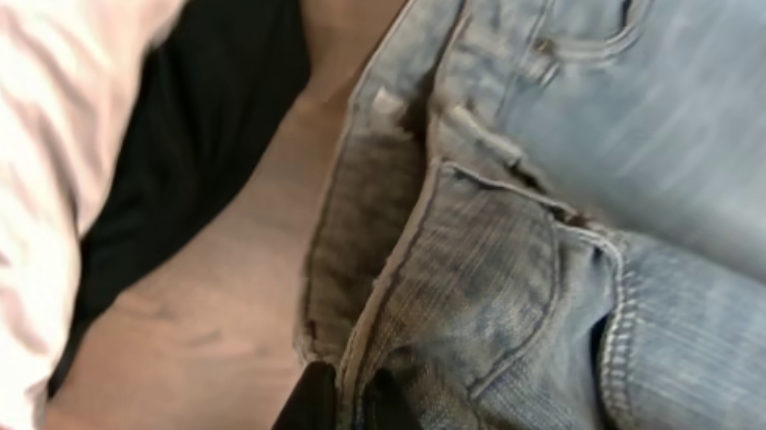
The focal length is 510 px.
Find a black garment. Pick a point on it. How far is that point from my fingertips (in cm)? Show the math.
Where the fingertips would meet: at (350, 390), depth ≈ 9.5 cm
Black garment: at (204, 131), depth ≈ 26.0 cm
Forward = object depth − fingertip depth = 26.0 − 9.5 = 16.5 cm
Right of the fingertips ≈ -7.6 cm
Down from the fingertips ≈ -7.4 cm
Straight-line distance = √(forward² + right² + down²) = √(16.5² + (-7.6)² + (-7.4)²) = 19.6 cm
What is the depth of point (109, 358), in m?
0.347
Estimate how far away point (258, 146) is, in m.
0.282
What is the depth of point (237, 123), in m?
0.262
